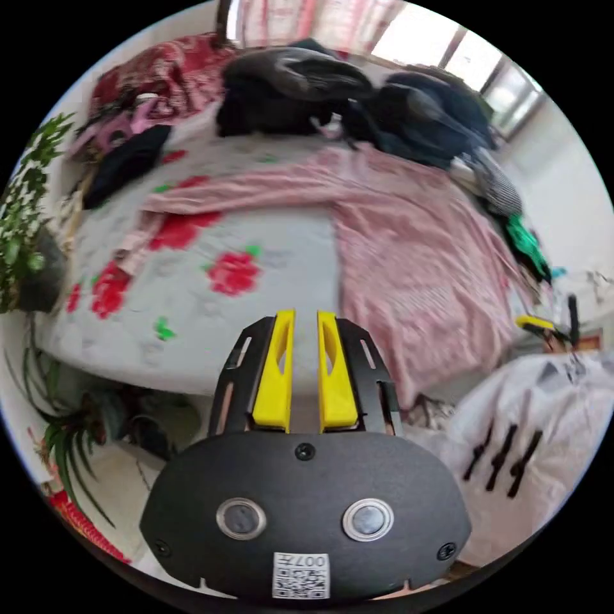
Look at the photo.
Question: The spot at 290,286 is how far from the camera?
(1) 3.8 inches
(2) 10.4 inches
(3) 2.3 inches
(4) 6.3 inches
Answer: (2)

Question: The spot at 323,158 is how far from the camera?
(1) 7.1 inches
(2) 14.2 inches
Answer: (2)

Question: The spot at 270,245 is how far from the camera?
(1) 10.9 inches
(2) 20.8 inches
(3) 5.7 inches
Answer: (1)

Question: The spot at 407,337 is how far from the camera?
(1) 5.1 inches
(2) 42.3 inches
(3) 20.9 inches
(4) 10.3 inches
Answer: (4)

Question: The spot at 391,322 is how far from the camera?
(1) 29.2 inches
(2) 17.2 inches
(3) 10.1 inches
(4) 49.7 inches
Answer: (3)

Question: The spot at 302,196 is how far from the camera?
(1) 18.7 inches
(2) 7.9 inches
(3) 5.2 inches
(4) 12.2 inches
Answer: (4)

